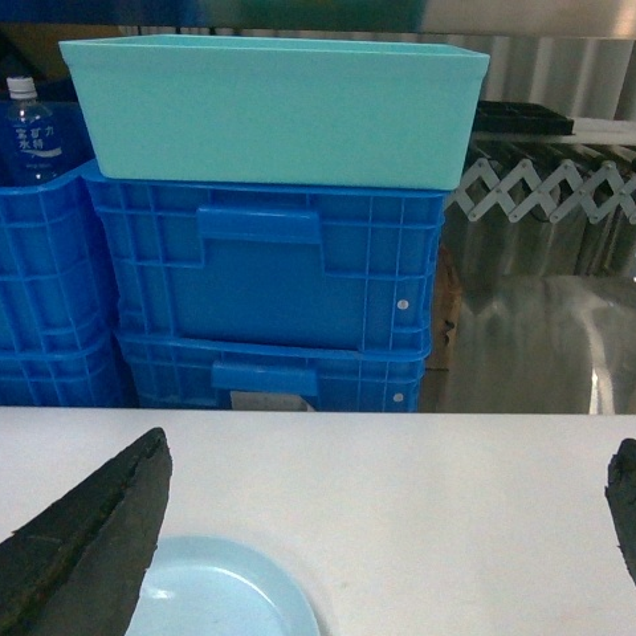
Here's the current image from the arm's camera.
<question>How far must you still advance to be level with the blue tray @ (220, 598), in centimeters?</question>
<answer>13.2 centimeters</answer>
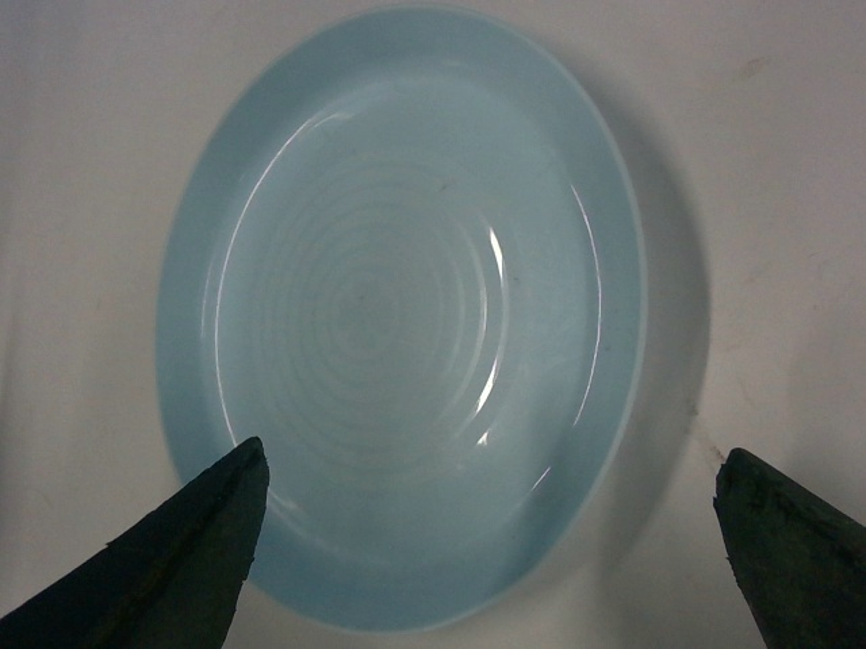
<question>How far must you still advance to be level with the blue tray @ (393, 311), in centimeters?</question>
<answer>7.5 centimeters</answer>
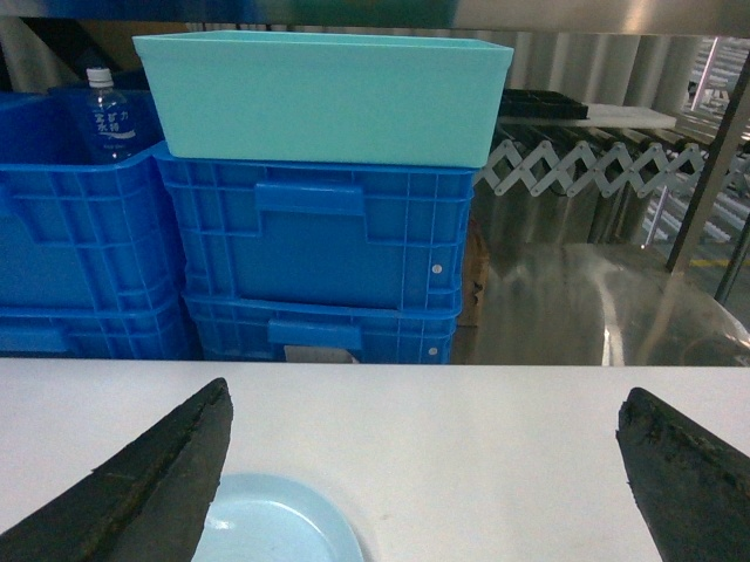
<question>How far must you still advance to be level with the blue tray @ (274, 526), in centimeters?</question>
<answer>13.4 centimeters</answer>
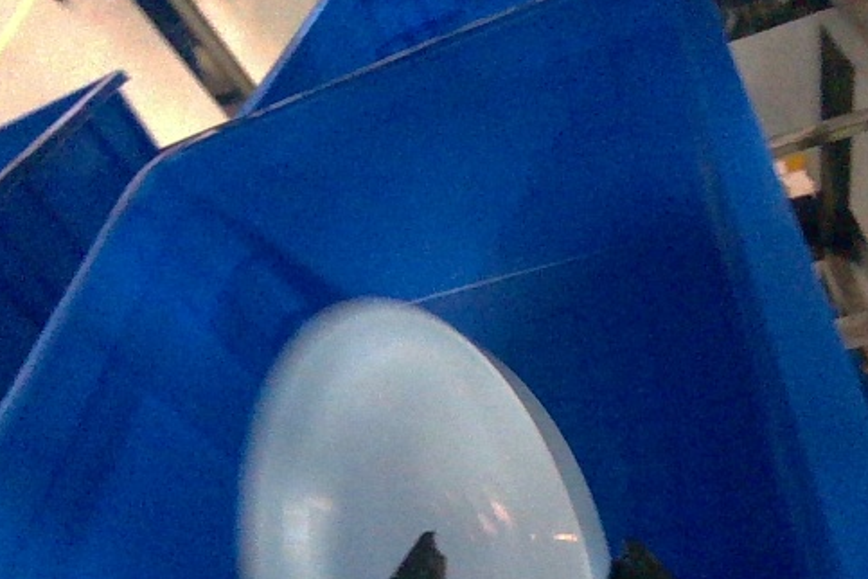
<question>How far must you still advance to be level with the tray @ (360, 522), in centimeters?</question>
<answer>14.3 centimeters</answer>
